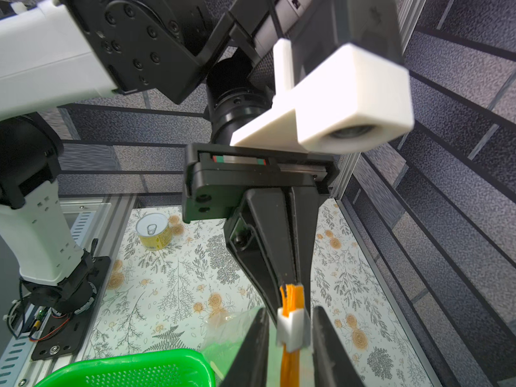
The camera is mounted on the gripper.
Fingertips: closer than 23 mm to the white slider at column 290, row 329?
Yes.
